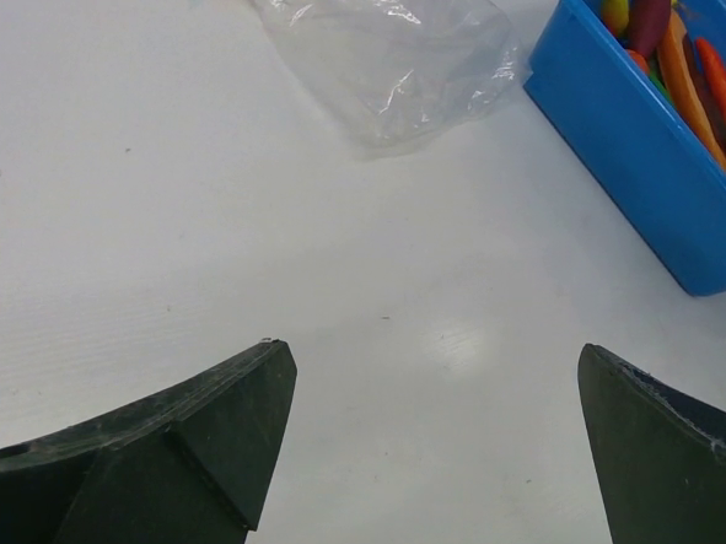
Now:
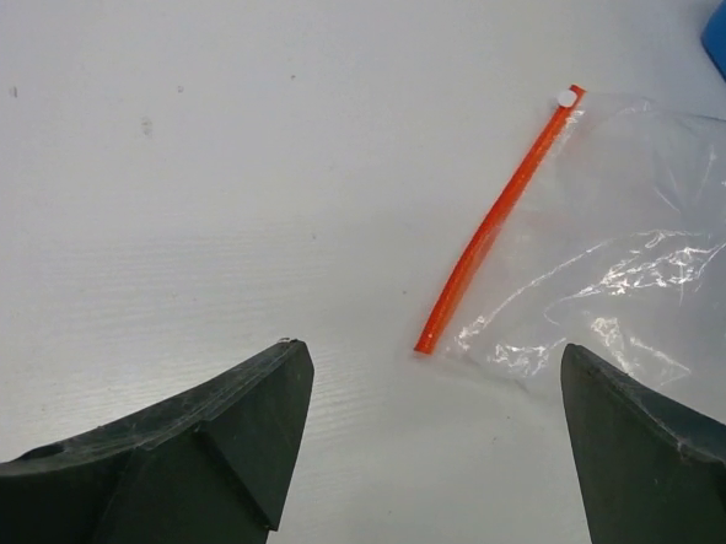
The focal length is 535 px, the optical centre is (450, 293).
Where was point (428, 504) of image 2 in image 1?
out of view
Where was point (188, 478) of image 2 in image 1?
on the gripper
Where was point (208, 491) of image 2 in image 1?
on the gripper
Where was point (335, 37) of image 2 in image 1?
[170, 106]
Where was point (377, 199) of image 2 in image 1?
[231, 262]
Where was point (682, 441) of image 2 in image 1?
on the gripper
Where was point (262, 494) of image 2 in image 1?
on the gripper
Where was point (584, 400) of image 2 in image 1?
on the gripper
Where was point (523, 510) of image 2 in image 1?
[411, 537]
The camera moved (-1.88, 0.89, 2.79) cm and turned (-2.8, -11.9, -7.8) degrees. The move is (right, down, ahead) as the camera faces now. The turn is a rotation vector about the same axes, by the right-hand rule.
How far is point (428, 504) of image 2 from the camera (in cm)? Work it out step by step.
In image 1: out of view, so can't triangulate
Estimated depth ≈ 32.3 cm
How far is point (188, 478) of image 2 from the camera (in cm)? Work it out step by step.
In image 1: it moves with the camera, so can't triangulate
Estimated depth ≈ 8.4 cm
